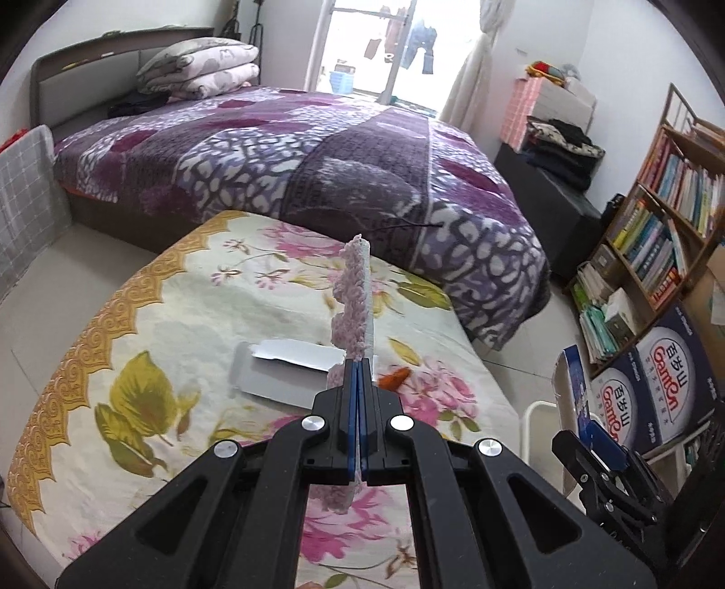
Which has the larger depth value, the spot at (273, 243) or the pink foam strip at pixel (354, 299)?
the spot at (273, 243)

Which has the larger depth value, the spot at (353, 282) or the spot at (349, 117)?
the spot at (349, 117)

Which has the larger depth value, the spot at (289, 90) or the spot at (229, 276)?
the spot at (289, 90)

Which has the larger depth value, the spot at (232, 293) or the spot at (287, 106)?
the spot at (287, 106)

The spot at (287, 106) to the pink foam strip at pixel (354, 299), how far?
46.1 inches

